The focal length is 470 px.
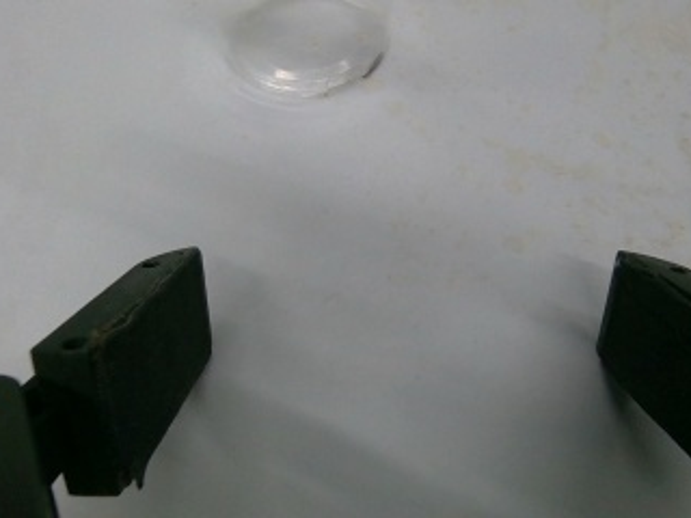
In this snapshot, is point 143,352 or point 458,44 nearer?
point 143,352

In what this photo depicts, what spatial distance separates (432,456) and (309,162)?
0.250ft

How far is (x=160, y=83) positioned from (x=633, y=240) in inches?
5.30

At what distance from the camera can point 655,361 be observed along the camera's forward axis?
0.073 m

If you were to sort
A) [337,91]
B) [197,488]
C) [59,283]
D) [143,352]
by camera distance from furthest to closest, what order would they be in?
[337,91], [59,283], [197,488], [143,352]

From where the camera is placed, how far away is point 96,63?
0.466ft

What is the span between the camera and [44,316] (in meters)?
0.106

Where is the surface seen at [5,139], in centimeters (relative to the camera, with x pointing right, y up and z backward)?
(-9.2, 3.2, -13.0)

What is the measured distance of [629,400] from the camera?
0.094 m

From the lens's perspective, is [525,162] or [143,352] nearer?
[143,352]

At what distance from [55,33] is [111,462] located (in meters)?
0.143

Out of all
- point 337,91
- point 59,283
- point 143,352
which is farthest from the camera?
point 337,91

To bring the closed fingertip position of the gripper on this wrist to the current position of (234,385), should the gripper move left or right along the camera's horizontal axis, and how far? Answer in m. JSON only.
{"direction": "left", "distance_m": 0.036}

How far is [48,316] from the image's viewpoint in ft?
0.348

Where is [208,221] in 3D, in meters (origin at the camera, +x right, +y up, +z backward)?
(-0.033, 0.009, -0.116)

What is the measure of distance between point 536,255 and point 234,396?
75 mm

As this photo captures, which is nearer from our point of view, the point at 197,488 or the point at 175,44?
the point at 197,488

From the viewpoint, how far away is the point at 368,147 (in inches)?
4.93

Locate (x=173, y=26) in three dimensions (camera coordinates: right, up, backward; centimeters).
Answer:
(-5.4, 7.3, -14.9)

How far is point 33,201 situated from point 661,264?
140 mm

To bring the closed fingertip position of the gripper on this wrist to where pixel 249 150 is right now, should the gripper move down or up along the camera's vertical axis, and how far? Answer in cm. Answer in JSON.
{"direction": "up", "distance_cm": 3.5}

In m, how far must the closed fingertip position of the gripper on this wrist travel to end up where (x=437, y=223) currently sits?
0.018

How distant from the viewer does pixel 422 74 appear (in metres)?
0.137

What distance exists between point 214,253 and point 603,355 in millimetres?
89

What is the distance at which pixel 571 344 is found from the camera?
100 mm

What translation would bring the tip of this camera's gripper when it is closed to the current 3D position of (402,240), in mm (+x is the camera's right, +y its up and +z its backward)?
(0, 11, 0)

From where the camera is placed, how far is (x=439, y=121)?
12.9 centimetres
